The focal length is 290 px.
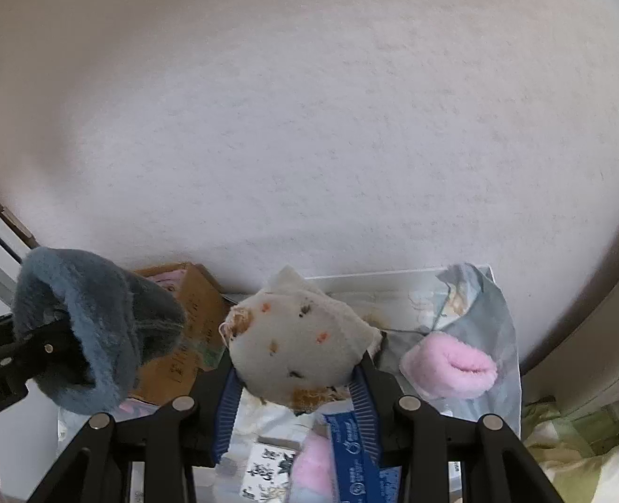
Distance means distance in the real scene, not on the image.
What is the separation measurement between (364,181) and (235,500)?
330mm

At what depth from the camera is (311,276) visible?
32.3 centimetres

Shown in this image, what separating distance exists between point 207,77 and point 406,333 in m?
0.293

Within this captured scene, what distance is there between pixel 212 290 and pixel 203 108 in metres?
0.229

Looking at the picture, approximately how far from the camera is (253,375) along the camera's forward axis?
9.6 cm

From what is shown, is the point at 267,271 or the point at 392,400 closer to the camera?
the point at 392,400

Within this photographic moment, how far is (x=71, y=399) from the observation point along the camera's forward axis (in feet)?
0.307

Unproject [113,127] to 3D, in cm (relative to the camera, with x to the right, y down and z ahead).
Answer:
(-17.3, -11.6, 19.8)

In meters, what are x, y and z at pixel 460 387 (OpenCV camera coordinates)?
(0.125, 0.108, 0.194)

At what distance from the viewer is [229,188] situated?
24.4 cm

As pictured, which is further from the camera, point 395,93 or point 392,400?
point 395,93

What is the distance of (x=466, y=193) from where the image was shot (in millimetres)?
211

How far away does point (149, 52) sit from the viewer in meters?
0.150

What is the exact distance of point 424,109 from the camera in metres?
0.170

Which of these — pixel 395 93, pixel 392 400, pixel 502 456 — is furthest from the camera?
pixel 395 93

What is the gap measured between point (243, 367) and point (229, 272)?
0.255 m

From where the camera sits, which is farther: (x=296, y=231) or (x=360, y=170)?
(x=296, y=231)

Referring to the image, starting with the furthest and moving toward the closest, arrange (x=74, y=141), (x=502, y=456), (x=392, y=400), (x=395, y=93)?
(x=74, y=141) → (x=395, y=93) → (x=392, y=400) → (x=502, y=456)

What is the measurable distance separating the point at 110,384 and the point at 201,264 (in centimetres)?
24.7

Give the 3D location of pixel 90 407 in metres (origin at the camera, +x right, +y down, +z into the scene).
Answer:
(-0.109, 0.076, 0.097)

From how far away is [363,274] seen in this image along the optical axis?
305 mm

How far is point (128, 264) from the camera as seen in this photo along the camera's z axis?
36.0 cm

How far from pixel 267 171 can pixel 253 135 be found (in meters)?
0.034
